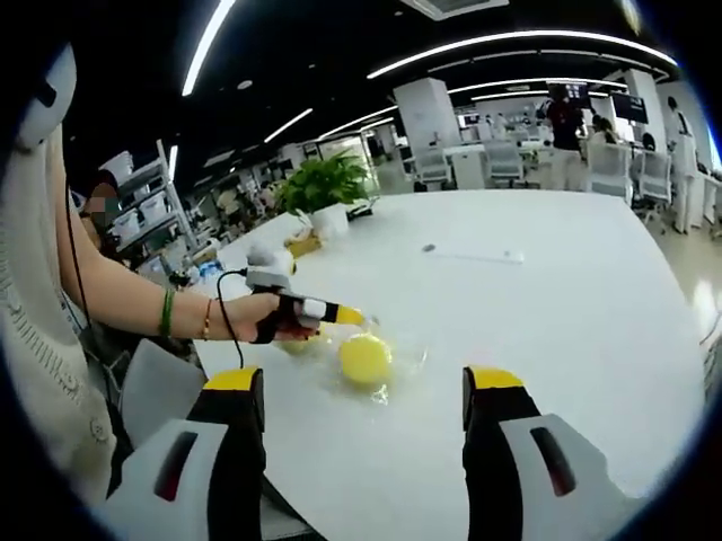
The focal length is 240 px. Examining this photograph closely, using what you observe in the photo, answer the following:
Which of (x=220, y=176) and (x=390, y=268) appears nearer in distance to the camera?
(x=390, y=268)

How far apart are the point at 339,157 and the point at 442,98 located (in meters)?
5.540

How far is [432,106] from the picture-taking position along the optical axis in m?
4.441

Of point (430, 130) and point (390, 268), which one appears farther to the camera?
point (430, 130)

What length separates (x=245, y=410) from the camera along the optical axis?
67mm

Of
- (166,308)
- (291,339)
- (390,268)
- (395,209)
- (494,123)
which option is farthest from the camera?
(494,123)

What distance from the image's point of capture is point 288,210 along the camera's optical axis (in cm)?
95.3

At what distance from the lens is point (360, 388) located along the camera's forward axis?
0.309 meters

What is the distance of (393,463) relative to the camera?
0.643 ft

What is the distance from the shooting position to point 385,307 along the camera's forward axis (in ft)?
1.514

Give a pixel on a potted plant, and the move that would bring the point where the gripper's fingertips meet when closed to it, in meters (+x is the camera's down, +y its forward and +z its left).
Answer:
[322,182], offset (-0.364, 0.693, 0.159)

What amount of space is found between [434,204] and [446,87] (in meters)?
5.899

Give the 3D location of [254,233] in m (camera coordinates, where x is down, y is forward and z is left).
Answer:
(-0.249, 1.657, 0.817)

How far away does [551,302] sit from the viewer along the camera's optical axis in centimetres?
31.0

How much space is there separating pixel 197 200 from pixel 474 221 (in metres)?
6.023

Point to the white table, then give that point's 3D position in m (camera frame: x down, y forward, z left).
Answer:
(540, 294), at (0.050, 0.336, -0.318)

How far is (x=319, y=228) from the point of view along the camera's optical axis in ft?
2.961

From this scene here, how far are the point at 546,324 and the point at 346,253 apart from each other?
0.603 m

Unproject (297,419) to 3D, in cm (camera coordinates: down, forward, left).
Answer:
(22.1, 28.2, 9.4)

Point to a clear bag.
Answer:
(401, 366)
